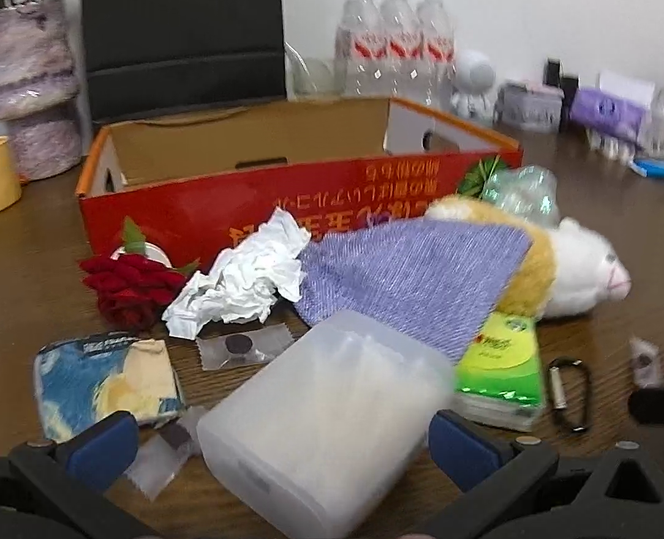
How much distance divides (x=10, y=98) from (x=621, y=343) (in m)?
0.660

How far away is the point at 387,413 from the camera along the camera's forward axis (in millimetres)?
156

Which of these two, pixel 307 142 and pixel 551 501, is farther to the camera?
pixel 307 142

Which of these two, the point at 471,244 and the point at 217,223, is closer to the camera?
the point at 471,244

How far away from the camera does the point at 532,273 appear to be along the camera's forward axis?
0.761 feet

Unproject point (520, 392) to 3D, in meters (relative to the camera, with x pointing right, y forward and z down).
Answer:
(0.085, 0.185, 0.053)

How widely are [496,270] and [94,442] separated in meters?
0.182

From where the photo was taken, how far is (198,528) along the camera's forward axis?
0.146m

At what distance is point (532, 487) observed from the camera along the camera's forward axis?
0.253ft

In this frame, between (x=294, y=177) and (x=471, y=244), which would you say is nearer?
(x=471, y=244)

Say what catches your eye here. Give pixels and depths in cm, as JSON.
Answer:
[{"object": "translucent plastic box", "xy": [323, 431], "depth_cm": 14.5}, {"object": "blue pouch", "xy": [103, 382], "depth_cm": 18.1}, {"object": "purple cloth", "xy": [409, 278], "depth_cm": 23.2}, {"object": "red cardboard box", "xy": [188, 211], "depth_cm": 26.5}]

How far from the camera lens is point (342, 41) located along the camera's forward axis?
65.5cm

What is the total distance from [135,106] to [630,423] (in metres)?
0.588

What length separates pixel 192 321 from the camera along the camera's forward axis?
0.228 m

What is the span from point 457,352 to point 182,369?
13.6cm

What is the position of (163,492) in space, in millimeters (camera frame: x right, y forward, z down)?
(-66, 158, 89)

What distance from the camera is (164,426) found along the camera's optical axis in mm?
181

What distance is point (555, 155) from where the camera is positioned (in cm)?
63.0
